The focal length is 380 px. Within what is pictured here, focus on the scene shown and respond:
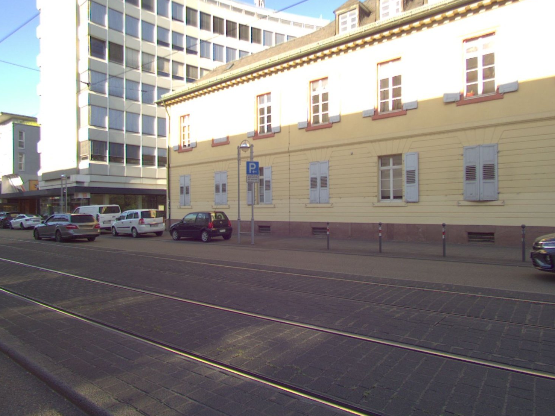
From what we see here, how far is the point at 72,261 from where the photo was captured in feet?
34.9

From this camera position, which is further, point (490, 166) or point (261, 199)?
point (261, 199)

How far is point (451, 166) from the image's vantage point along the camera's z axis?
1495 cm

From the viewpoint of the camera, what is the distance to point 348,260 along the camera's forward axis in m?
11.4

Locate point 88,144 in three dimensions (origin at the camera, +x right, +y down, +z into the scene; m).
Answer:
(-17.75, -5.82, 34.41)

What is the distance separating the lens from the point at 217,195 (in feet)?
75.7

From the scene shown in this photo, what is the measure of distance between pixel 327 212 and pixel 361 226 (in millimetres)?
1820

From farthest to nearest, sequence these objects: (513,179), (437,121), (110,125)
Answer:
(110,125) → (437,121) → (513,179)

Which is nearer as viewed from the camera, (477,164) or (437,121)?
(477,164)

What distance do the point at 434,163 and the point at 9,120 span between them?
57490mm

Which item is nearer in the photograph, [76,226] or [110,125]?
[76,226]

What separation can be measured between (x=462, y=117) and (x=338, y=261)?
7961 mm

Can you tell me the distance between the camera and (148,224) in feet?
69.3

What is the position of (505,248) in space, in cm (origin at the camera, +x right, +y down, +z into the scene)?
(777, 135, 1319)

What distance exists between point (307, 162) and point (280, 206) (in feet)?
9.05

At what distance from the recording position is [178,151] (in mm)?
25392

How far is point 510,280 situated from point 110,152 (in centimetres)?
4045

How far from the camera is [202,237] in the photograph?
58.1 ft

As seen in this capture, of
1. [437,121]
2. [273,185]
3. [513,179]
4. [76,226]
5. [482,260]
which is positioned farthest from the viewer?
[273,185]

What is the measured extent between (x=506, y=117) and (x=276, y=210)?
10955mm

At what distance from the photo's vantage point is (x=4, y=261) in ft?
35.8

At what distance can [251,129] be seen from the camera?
21.2 m

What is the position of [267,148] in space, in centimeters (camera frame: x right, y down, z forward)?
(-55, -320, 2058)
